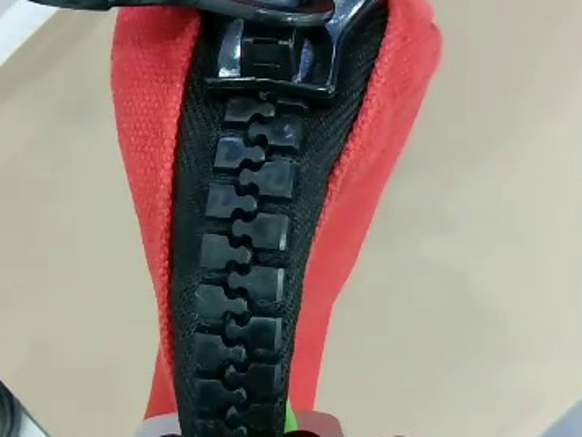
**Which would the camera see as farther away: pixel x=401, y=112 or the pouch at x=250, y=223?**
pixel x=401, y=112

**Would you say pixel x=352, y=43 is behind pixel x=345, y=390, depth-wise, from the camera's view?**
no

**Tell me the distance between the pouch at x=250, y=223 and pixel x=401, y=112. Use centimeters.**
approx. 4.4 cm

**Estimate how far from the lens pixel x=470, y=112 is. Use centimeters.**
approx. 42.5 cm

